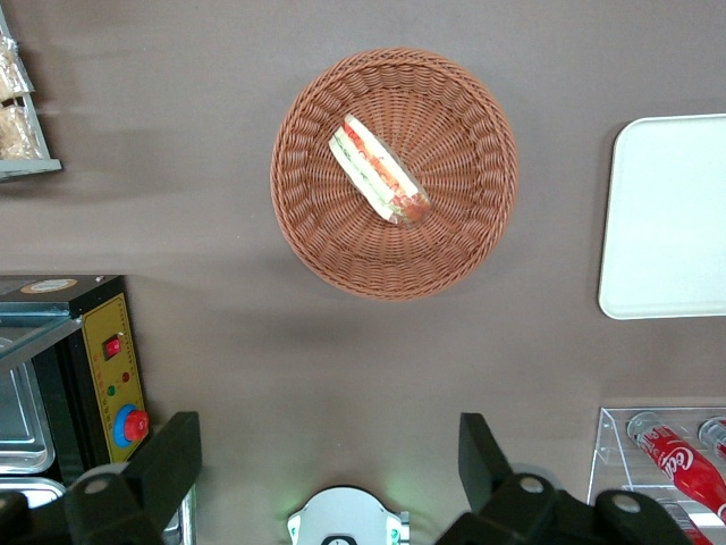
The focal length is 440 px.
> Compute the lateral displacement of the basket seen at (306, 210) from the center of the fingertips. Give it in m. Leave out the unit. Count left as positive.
0.06
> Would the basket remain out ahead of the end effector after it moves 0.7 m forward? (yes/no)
No
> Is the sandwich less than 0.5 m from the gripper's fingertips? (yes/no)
Yes
